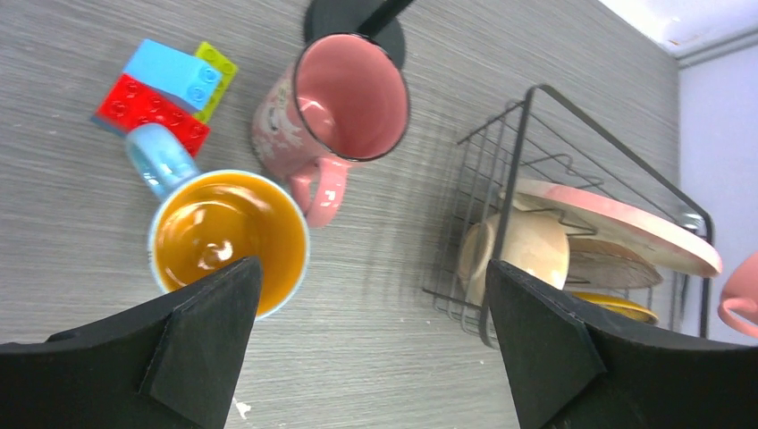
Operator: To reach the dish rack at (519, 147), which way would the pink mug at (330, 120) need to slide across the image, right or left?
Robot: right
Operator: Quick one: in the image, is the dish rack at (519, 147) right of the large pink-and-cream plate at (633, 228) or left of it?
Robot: left
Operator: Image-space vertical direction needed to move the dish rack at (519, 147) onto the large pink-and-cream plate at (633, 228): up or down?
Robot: down
